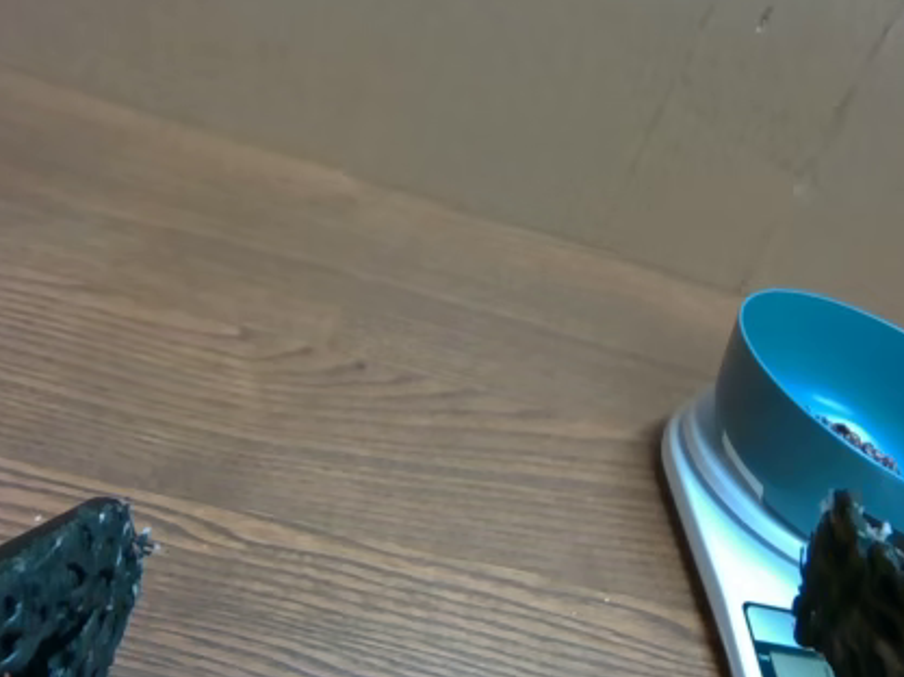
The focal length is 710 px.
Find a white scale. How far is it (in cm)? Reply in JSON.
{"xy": [744, 545], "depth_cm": 33.3}
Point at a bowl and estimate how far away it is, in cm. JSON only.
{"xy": [831, 374], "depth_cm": 42.5}
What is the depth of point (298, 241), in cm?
47.9
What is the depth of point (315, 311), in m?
0.42
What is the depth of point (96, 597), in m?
0.09
